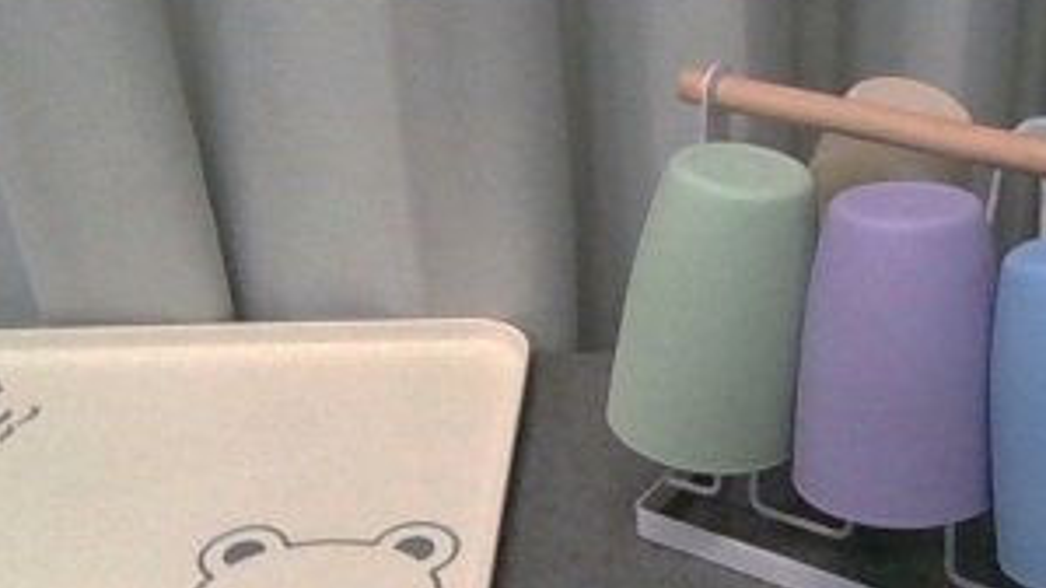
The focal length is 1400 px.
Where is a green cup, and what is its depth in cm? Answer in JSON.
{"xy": [725, 253], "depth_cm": 48.5}
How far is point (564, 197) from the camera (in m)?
0.691
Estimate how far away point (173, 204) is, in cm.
68.1
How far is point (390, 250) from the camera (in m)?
0.695
